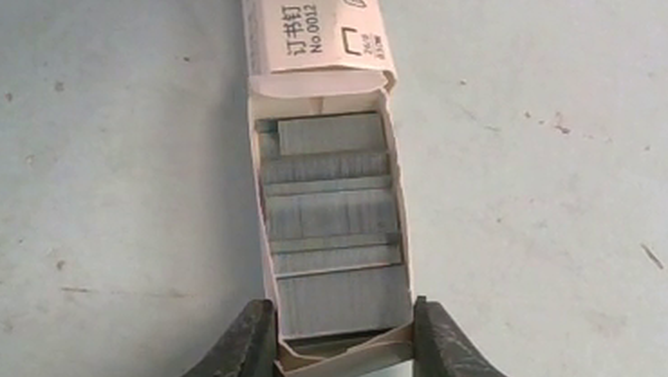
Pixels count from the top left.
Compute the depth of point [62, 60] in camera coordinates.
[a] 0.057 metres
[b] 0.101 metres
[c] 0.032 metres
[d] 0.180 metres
d
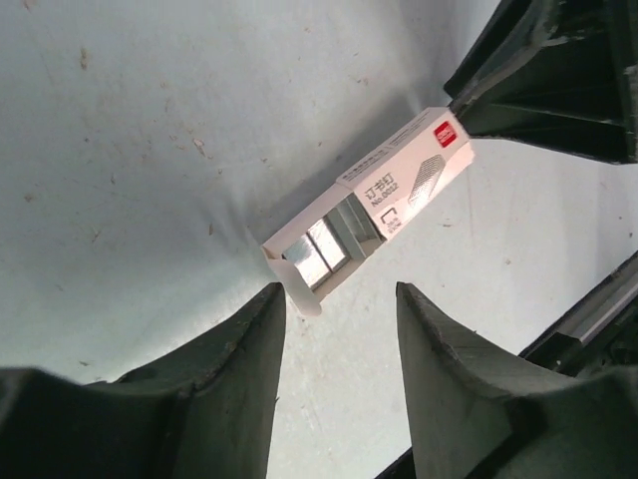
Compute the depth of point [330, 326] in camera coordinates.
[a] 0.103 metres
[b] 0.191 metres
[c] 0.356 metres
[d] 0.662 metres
b
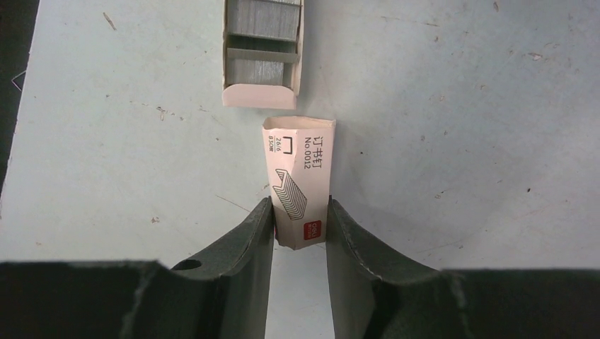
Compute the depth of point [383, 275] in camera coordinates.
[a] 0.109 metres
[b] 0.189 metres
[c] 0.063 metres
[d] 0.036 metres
c
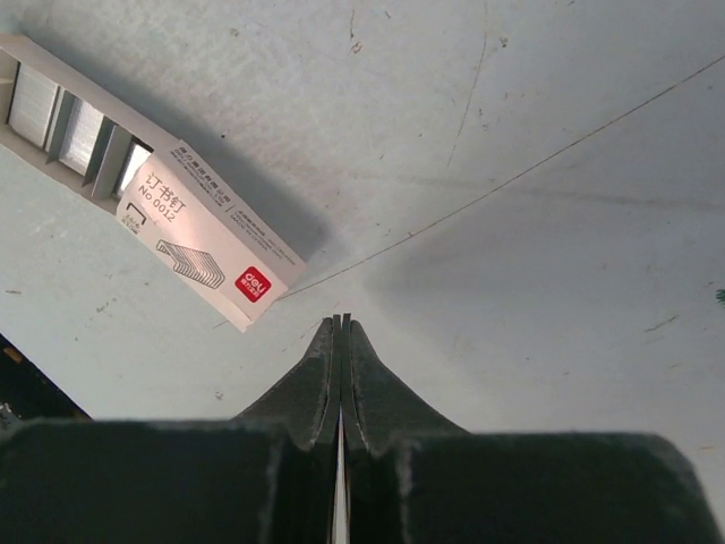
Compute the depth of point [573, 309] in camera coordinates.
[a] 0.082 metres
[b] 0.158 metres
b
